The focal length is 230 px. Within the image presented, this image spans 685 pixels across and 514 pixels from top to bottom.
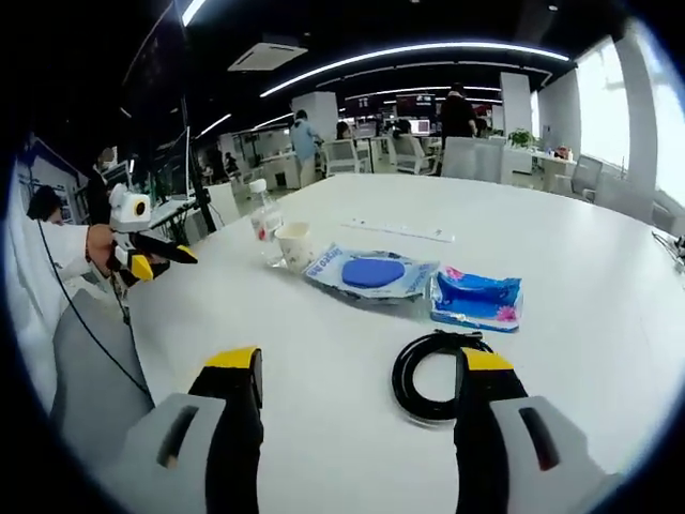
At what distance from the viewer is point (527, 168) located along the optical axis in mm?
3812

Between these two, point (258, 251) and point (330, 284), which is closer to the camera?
point (330, 284)

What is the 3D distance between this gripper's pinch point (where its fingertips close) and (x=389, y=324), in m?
0.165

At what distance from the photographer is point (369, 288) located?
0.333 meters

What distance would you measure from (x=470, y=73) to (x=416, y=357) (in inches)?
243.84

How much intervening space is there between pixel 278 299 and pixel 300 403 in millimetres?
192

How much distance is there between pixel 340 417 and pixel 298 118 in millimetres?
4052

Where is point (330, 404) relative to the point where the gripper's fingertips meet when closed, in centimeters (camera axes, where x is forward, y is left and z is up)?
(6.6, 3.7, -10.5)

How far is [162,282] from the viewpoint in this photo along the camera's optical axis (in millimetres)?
447

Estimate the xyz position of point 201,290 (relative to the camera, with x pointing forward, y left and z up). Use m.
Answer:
(0.399, 0.328, -0.088)

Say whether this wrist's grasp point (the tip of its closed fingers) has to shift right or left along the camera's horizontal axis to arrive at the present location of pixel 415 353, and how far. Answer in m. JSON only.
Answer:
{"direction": "right", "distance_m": 0.055}

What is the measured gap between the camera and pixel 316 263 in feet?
1.322

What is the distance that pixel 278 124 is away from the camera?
4934mm

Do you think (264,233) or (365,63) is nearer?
(264,233)

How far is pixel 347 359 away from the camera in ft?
0.800

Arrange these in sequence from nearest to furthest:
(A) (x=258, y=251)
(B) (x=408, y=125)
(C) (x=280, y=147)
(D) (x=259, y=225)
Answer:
1. (D) (x=259, y=225)
2. (A) (x=258, y=251)
3. (B) (x=408, y=125)
4. (C) (x=280, y=147)

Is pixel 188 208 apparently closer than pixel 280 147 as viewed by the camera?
Yes

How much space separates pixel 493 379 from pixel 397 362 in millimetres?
160

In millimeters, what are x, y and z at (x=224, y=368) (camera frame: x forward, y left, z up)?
(77, 57, -53)

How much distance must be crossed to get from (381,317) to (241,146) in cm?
576.0

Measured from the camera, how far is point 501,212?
1.814 ft

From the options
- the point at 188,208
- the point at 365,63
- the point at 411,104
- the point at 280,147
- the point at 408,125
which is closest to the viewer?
the point at 188,208

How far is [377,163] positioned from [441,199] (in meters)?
3.565

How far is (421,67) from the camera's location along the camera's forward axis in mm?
3919

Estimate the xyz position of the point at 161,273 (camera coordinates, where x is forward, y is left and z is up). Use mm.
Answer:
(486, 576, -71)

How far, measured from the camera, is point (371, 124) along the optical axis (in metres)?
3.262

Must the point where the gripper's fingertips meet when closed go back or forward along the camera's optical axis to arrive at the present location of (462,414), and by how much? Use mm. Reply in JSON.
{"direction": "back", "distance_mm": 63}
